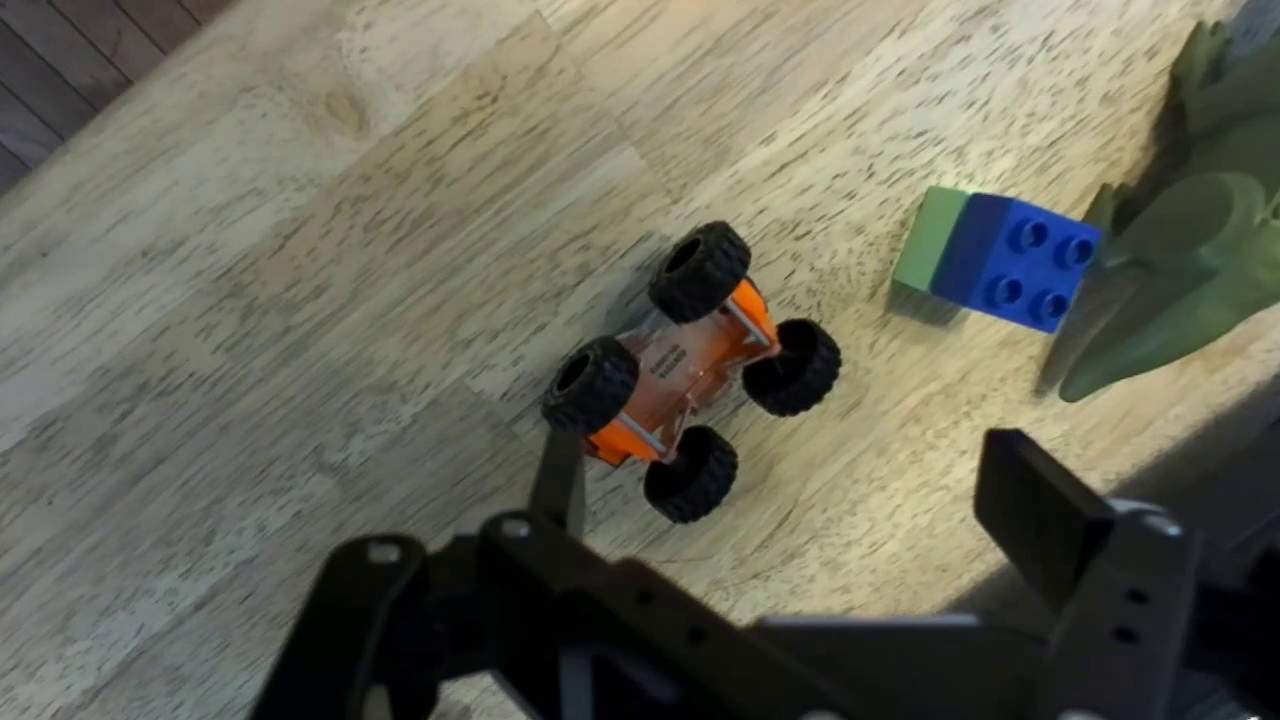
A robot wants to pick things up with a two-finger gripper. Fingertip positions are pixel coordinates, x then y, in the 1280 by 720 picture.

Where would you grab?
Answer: [[573, 468], [792, 250]]

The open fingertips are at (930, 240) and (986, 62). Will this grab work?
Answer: No

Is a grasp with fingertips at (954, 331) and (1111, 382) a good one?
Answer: No

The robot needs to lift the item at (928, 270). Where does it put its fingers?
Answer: [[955, 331], [997, 167]]

